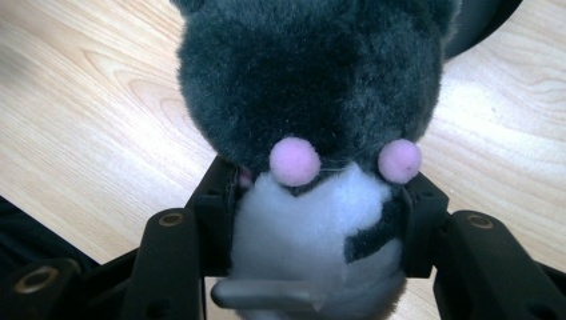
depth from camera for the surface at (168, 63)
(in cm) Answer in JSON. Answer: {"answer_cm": 22.2}
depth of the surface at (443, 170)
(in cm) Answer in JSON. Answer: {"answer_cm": 20.4}
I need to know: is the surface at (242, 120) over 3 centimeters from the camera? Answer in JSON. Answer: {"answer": true}
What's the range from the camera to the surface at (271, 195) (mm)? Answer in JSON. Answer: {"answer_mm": 79}
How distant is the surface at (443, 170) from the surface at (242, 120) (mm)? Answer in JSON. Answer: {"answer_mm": 180}
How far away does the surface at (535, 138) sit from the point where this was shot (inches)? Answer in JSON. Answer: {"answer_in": 7.8}
